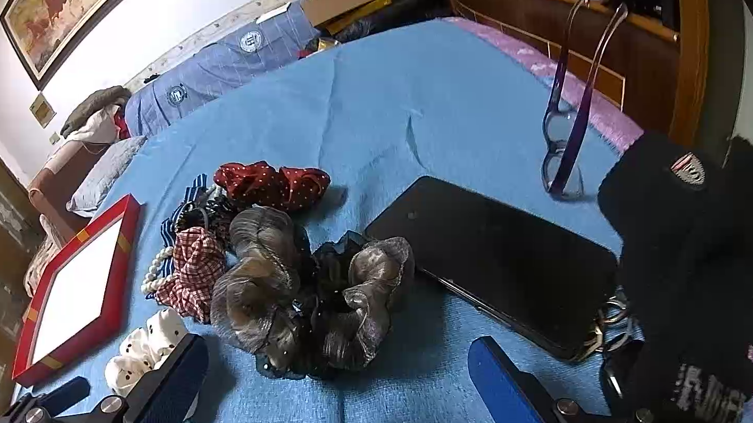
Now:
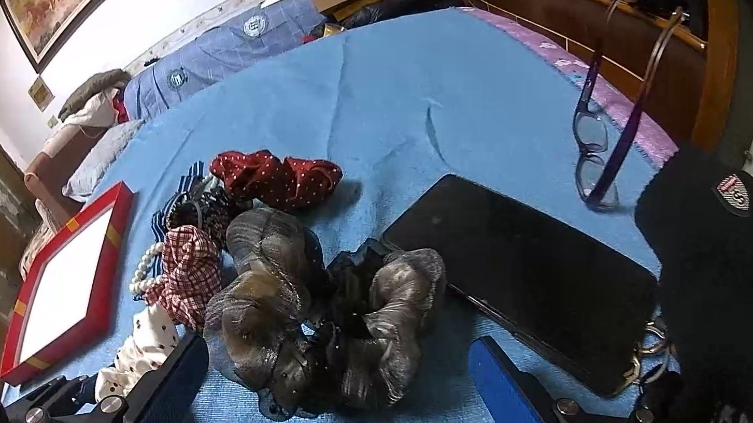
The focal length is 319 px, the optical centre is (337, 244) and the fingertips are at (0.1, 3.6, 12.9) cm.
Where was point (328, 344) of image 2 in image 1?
[312, 312]
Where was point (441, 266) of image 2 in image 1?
[409, 250]
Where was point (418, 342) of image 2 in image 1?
[389, 312]
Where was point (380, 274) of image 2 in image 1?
[356, 258]
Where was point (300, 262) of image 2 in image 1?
[290, 250]
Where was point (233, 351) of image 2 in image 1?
[235, 323]
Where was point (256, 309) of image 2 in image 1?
[254, 285]
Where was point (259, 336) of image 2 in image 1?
[257, 311]
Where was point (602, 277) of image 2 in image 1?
[563, 258]
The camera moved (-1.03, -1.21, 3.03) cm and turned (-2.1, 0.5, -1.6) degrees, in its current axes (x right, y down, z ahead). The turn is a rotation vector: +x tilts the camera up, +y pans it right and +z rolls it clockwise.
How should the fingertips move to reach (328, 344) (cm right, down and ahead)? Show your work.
In image 1: (312, 312)
Lens distortion: small
Without the rotation = (312, 312) rotated by (2.1, -0.5, 1.6) degrees = (308, 299)
Disparity in y = 299 - 344 = -45 px
Pixels from centre = 299 - 244 = 55 px
Depth = (focal length * move down - pixels from centre * move ahead) / disparity = (319 * (-1.21) - 55 * 3.03) / (-45) = (-385.99 - 166.65) / (-45) = -552.64 / (-45) = 12.3 cm
Right of the camera ~ -0.4 cm
Down from the camera ~ 4.0 cm
From the fingertips = (right, down, depth) - fingertips = (-0.4, 4.0, 12.3) - (0.1, 3.6, 12.9) = (-0.5, 0.4, -0.6) cm
Would the fingertips close on that exact spot? yes
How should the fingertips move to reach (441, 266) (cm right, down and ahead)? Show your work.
In image 1: (409, 250)
Lens distortion: too large to triangulate
Estimated depth ~ 14.1 cm
Right of the camera ~ 4.8 cm
Down from the camera ~ 1.0 cm
From the fingertips = (right, down, depth) - fingertips = (4.8, 1.0, 14.1) - (0.1, 3.6, 12.9) = (4.7, -2.6, 1.2) cm
Would the fingertips close on that exact spot? no
